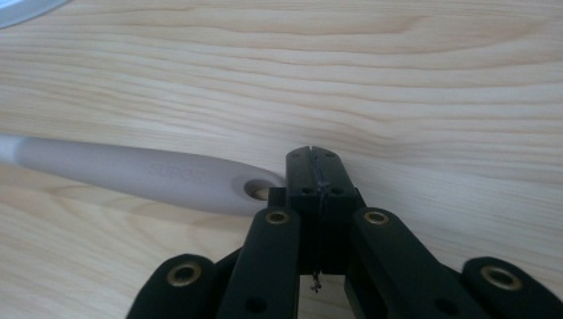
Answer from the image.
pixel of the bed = Bed not found
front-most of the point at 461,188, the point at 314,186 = The point at 314,186
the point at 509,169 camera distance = 10.6 centimeters
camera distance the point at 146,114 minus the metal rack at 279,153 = Not in view
